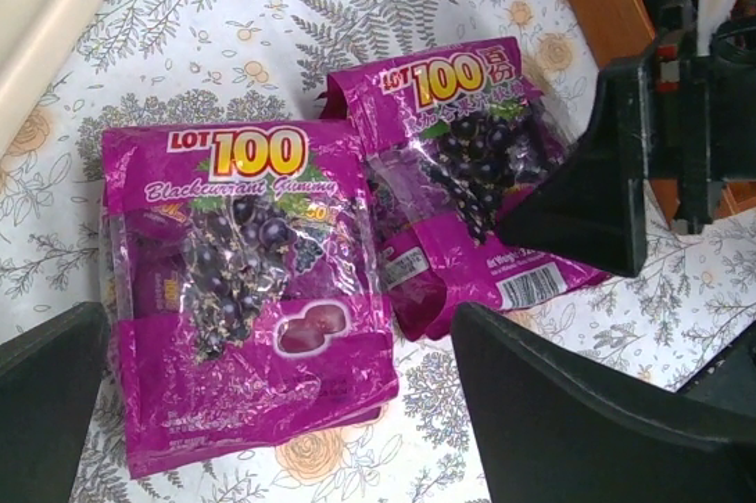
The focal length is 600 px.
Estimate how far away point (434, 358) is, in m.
0.36
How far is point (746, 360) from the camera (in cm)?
41.5
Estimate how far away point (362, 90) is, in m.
0.33
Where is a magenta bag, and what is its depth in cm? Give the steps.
Location: (253, 313)
Edge pixels: (230, 124), (265, 445)
Size in the image = √((265 - 230)² + (445 - 124)²) = 323 px
Actual size ≈ 15.3 cm
Depth = focal length × actual size / size in the image = 600 × 15.3 / 323 = 28.4 cm
